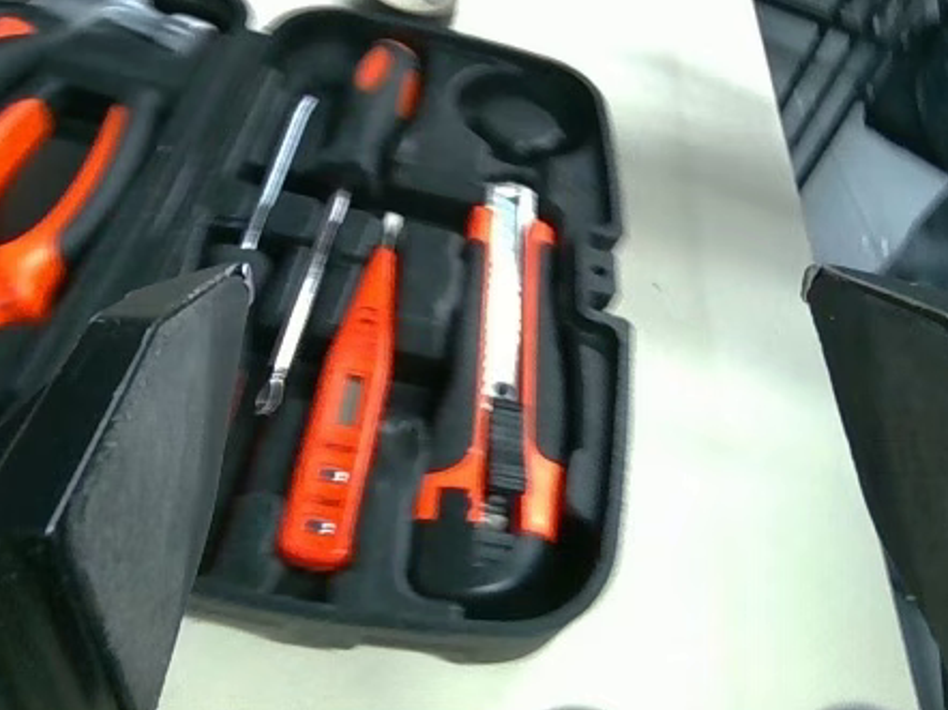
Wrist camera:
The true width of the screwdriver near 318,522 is 19 mm.
